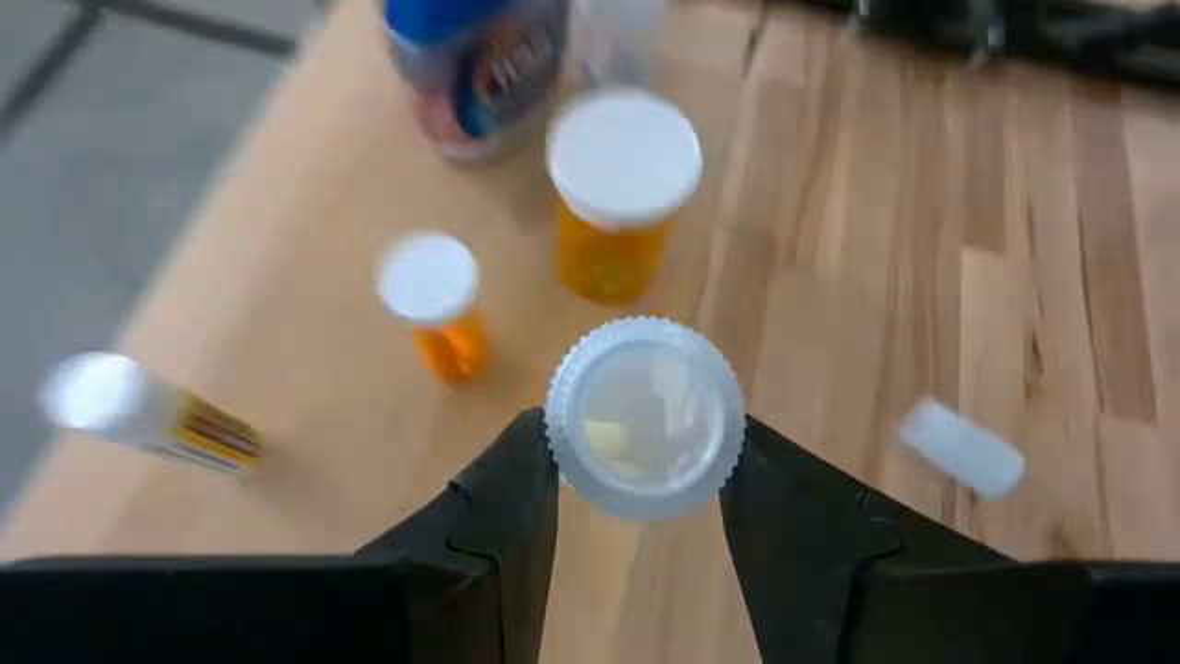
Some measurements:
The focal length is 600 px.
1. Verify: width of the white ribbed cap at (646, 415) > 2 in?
no
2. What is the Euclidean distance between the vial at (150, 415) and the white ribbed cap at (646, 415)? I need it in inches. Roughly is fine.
The distance is about 5 in.
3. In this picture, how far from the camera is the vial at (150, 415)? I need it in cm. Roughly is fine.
The depth is 14 cm.
